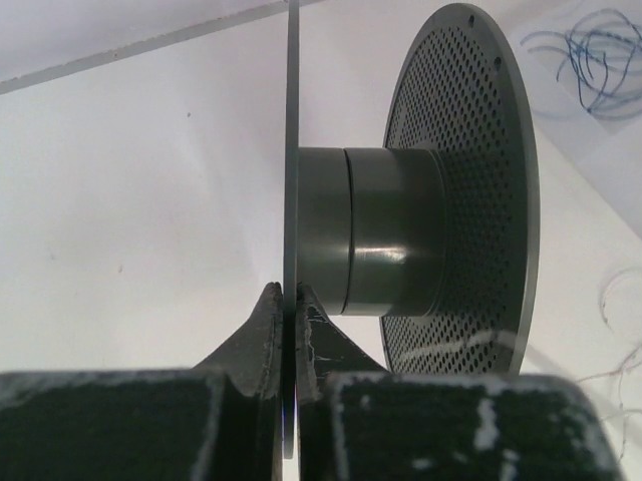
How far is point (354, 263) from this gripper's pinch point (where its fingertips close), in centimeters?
2.9

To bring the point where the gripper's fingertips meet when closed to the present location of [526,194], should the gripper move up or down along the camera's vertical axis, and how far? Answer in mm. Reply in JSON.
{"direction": "up", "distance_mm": 31}

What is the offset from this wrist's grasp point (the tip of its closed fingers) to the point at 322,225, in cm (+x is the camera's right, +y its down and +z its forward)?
(1.1, -2.4, 1.3)

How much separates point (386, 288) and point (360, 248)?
21 mm

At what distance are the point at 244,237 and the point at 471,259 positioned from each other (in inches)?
12.01

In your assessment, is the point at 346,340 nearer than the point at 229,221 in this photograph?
Yes

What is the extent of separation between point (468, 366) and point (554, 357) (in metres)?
0.304

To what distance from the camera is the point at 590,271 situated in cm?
42.7

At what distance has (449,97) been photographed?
164mm

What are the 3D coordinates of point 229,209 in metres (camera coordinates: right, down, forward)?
(-0.094, -0.031, 0.436)

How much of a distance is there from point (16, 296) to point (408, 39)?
1.657ft

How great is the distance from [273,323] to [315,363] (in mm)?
27

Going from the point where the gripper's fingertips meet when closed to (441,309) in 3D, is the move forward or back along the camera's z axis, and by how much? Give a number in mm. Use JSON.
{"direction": "forward", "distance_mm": 22}

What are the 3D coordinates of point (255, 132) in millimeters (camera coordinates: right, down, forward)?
(-72, -117, 465)

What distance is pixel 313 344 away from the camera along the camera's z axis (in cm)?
9.2

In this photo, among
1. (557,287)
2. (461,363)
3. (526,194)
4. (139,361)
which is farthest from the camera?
(557,287)

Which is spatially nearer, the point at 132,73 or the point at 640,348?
the point at 640,348

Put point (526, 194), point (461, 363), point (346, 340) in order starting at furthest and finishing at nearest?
1. point (461, 363)
2. point (526, 194)
3. point (346, 340)

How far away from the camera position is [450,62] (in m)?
0.163

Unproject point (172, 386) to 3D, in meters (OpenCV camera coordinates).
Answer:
(-0.012, 0.011, 0.033)

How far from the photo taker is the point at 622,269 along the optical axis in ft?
1.408

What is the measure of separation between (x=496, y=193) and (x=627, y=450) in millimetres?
371

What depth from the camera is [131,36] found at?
1.627 ft

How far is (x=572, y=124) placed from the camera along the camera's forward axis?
0.439 m

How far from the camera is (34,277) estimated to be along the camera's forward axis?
407mm

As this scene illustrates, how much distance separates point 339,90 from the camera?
0.484 meters

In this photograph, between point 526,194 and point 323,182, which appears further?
point 323,182
